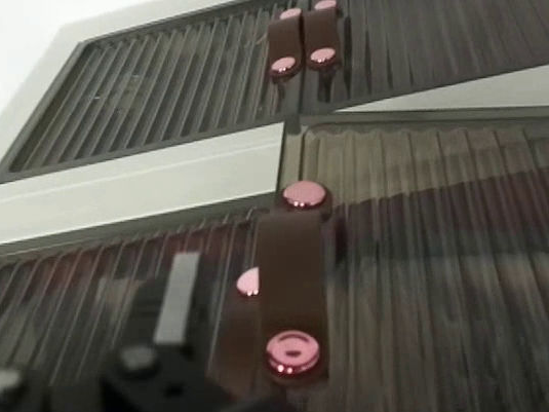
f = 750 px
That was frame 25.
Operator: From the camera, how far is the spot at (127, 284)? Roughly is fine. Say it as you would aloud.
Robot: Thirty-five centimetres.
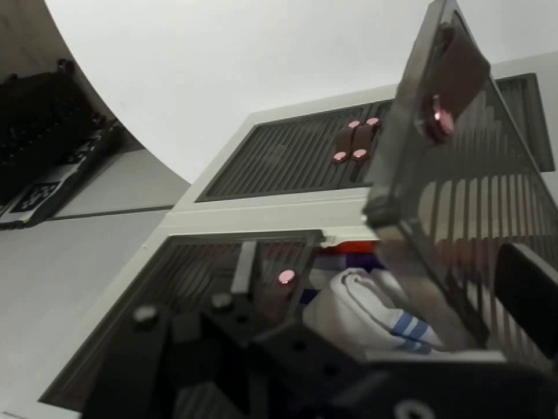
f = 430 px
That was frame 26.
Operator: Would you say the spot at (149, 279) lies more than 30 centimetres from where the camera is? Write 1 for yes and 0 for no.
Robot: 1
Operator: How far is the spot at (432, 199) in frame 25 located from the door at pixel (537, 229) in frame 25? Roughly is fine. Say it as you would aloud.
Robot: Five centimetres.
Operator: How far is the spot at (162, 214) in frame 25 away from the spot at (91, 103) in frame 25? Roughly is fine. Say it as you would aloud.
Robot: Eighteen centimetres.
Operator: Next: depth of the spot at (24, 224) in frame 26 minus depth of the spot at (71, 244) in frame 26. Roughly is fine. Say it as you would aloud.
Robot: Twenty-three centimetres.
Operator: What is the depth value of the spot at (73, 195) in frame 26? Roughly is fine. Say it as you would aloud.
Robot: One hundred seventy-two centimetres.
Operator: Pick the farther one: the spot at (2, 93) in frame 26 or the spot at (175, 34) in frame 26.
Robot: The spot at (2, 93) in frame 26.
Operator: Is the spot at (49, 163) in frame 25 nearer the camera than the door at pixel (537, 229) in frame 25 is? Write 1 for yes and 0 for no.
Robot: 0
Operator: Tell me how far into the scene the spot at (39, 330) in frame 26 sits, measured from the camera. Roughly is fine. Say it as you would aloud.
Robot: One hundred six centimetres.
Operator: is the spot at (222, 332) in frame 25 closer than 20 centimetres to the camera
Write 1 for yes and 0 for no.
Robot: 0
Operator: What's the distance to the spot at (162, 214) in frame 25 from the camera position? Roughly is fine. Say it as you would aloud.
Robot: Thirty-eight centimetres.
